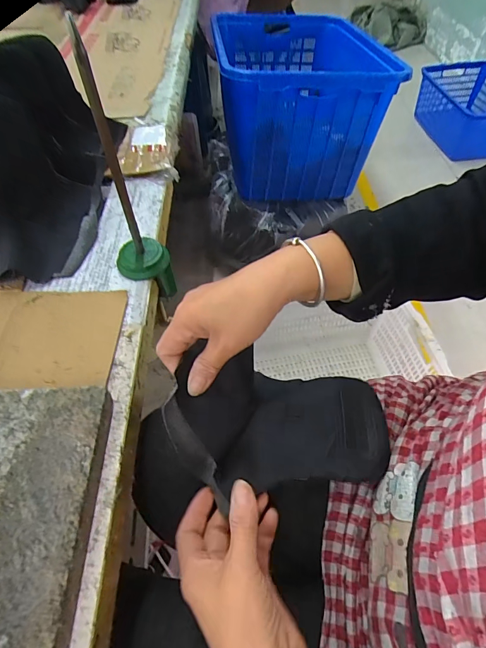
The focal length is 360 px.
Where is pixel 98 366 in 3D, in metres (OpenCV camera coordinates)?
(-0.143, 0.042, 0.355)

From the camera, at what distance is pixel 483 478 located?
0.173 metres

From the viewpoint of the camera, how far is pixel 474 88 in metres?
2.031

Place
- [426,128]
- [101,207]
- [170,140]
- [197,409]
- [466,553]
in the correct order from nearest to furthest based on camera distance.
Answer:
[466,553]
[197,409]
[101,207]
[170,140]
[426,128]

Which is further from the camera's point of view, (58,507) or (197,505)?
(197,505)

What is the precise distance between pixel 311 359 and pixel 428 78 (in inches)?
74.11

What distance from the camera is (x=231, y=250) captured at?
4.140 ft

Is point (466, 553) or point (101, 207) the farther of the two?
point (101, 207)

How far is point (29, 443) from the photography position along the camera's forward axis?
0.949 feet

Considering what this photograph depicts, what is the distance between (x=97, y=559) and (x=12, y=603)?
54 millimetres

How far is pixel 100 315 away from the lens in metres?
0.392

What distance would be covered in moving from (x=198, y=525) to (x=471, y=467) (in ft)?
0.774

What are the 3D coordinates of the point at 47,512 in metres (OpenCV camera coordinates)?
(-0.141, 0.136, 0.259)

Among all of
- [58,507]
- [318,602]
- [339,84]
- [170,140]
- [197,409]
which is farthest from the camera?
[339,84]

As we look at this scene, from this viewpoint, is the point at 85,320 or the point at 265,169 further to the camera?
the point at 265,169

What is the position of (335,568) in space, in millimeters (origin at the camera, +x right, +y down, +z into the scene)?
(86, 227, 337)

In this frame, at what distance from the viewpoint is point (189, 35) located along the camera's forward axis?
96.3cm

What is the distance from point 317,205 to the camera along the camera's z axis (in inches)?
48.32

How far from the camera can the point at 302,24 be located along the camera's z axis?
1406mm

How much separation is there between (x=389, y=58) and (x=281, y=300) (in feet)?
3.918

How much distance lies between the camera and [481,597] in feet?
0.506

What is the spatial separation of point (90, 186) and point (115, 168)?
0.599 feet

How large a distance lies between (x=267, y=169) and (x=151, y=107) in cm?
53.0
